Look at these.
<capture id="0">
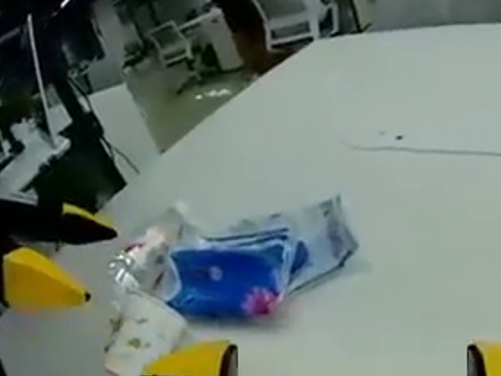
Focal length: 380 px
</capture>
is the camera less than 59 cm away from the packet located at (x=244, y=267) Yes
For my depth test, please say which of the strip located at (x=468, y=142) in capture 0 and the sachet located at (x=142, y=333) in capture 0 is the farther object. strip
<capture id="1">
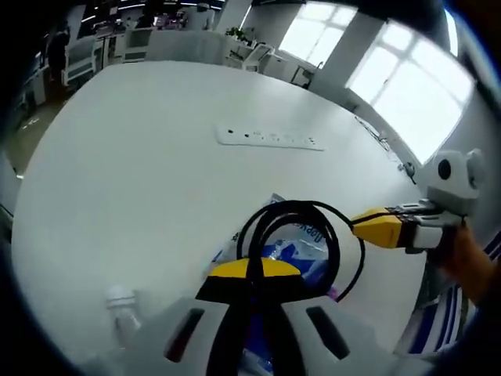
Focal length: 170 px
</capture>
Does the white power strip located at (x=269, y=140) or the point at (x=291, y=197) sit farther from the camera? white power strip located at (x=269, y=140)
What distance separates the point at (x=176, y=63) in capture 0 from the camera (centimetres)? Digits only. 463.1
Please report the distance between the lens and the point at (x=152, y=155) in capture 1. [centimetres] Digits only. 20.9
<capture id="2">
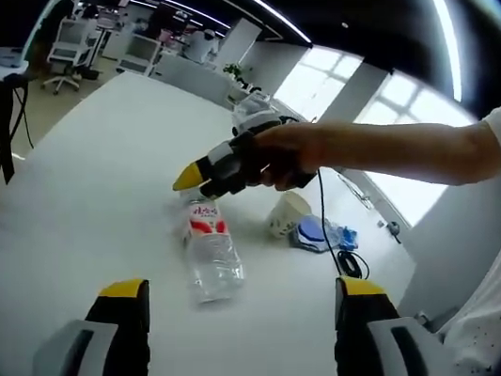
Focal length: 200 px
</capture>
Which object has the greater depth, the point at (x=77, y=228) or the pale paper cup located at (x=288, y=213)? pale paper cup located at (x=288, y=213)
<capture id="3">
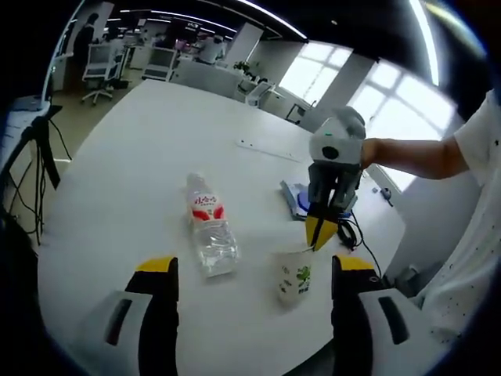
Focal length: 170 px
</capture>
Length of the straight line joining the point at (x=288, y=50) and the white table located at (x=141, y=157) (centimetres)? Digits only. 552.8
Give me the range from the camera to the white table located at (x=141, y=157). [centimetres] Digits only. 28.8
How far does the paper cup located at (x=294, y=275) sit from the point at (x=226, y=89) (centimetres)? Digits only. 116.7
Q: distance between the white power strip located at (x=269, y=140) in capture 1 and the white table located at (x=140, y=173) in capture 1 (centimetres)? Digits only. 25.8
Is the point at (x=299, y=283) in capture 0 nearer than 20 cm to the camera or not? No
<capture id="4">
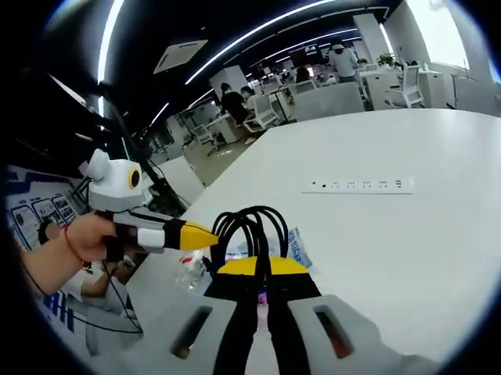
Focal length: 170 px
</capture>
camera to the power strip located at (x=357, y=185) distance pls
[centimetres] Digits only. 35.4
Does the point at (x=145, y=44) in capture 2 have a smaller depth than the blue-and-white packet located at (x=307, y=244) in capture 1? No
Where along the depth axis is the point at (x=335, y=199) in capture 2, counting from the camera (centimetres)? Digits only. 93.1
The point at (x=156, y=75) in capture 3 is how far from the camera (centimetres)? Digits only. 168.7
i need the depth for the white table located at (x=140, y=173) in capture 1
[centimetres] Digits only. 18.6
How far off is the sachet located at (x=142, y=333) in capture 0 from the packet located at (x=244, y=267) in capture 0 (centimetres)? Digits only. 12.0
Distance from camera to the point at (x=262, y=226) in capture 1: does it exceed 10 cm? Yes
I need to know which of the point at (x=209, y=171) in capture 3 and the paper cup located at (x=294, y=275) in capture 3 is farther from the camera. point at (x=209, y=171) in capture 3
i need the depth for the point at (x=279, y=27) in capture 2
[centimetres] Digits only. 397.6
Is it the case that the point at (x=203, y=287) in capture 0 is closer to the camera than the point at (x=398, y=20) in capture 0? Yes
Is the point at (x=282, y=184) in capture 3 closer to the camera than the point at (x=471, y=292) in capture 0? No
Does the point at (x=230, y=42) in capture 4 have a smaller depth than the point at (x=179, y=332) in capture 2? No
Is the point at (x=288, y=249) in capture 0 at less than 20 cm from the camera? No
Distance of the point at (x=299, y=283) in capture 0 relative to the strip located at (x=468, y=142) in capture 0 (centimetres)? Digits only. 28.4
